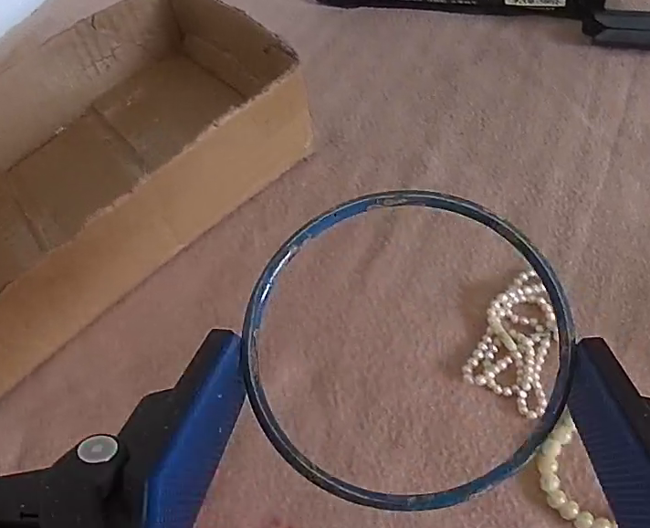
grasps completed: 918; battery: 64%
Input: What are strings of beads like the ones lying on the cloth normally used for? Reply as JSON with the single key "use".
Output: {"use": "worn as jewellery, such as a necklace"}
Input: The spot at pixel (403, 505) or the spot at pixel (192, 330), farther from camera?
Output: The spot at pixel (192, 330)
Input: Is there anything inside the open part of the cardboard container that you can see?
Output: No, the part of it in view looks empty.
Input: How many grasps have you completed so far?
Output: 918 grasps
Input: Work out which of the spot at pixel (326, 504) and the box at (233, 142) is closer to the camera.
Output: The spot at pixel (326, 504)
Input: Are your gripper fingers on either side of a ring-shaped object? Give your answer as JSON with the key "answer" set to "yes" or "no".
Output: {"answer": "yes"}
